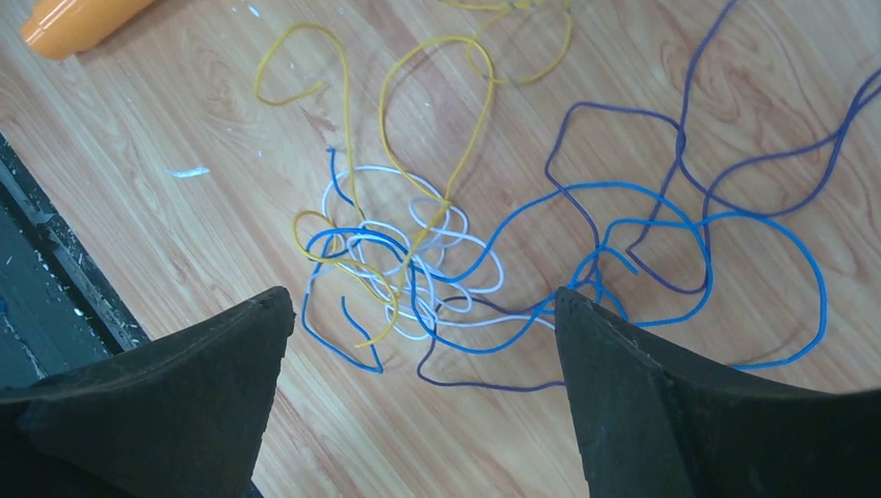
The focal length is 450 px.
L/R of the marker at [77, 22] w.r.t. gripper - Left
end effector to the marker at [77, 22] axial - 178 millimeters
